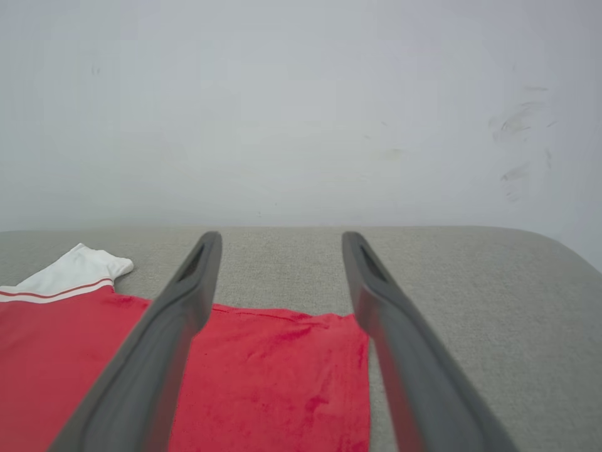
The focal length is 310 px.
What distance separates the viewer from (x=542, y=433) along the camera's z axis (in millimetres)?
214

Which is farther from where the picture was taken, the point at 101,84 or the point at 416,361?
the point at 101,84

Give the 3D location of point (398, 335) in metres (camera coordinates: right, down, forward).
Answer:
(0.023, 0.026, 0.074)

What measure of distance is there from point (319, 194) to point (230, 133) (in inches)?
8.31

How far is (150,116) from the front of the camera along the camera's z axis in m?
0.577

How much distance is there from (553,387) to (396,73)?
0.464 m

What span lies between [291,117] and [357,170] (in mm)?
159

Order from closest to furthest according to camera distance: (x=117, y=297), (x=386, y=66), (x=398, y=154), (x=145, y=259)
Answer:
(x=117, y=297)
(x=145, y=259)
(x=386, y=66)
(x=398, y=154)

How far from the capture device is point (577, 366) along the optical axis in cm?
25.6

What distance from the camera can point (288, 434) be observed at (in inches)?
8.36

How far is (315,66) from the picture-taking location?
20.25 inches

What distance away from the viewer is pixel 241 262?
39.4 cm

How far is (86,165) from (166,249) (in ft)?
1.264

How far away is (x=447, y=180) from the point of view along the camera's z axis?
0.587 meters

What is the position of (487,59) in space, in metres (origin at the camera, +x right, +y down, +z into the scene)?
(0.292, -0.261, 0.490)

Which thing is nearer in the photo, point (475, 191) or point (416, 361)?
point (416, 361)

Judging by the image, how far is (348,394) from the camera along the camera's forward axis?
0.774 ft

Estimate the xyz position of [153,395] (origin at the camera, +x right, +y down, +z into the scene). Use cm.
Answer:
(-2.9, 3.4, 5.9)

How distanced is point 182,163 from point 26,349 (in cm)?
42.3

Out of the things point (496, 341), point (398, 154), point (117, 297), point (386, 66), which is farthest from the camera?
point (398, 154)

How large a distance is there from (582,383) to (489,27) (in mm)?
485

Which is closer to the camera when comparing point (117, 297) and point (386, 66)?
point (117, 297)

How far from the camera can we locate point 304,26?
48.9 cm
